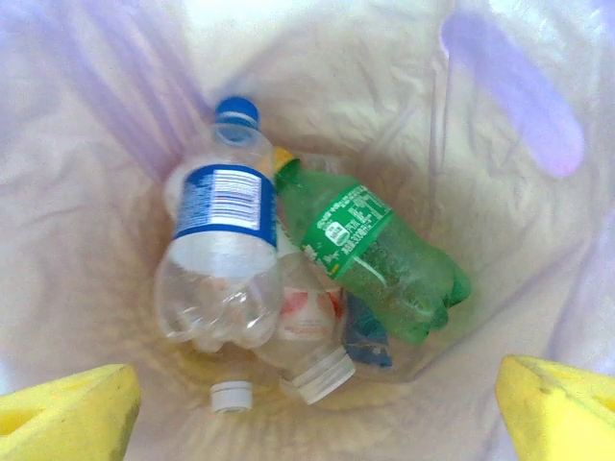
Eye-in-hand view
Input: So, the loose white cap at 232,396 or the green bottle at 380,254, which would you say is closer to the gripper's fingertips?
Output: the green bottle
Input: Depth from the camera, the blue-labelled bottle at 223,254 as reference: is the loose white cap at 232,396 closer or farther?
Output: farther
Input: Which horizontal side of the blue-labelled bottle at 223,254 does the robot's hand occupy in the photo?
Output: right
